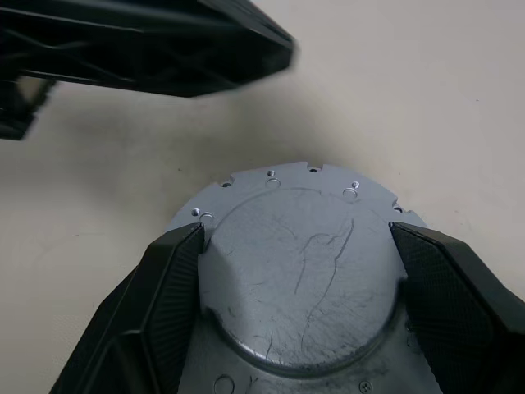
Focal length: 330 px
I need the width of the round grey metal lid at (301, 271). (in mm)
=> 56 mm
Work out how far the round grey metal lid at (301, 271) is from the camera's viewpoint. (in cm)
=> 8.7 cm
